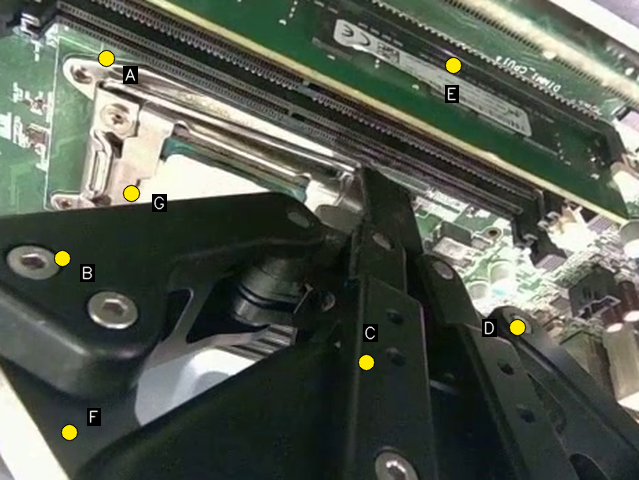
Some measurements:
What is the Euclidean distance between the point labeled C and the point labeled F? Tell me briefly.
Around 39 millimetres, point to point.
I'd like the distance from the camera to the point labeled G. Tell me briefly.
That's 172 millimetres.
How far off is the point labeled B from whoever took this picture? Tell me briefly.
Depth: 78 millimetres.
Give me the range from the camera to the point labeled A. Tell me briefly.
It's roughly 145 millimetres from the lens.
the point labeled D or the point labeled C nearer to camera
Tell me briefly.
The closer one is the point labeled C.
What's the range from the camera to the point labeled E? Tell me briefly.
Roughly 124 millimetres from the viewpoint.
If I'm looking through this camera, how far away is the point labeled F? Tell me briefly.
69 millimetres or so.
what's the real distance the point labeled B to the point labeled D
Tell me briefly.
Somewhere around 90 millimetres.
